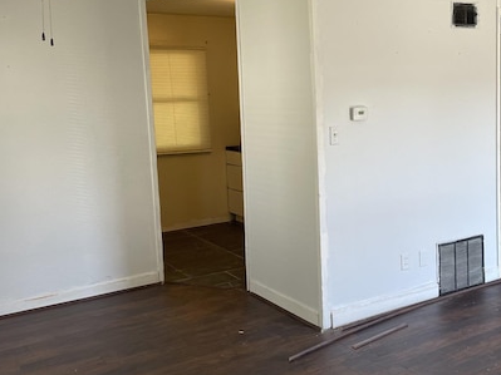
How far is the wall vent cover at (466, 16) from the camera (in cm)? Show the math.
Edge pixels: (452, 15), (478, 15)
Physical size ≈ 18.4 cm
Apparent size = 478 − 452 = 26 px
Focal length ≈ 590 px
Distance from the camera = focal length × physical size ÷ apparent size = 590 × 18.4 ÷ 26 = 417.5 cm
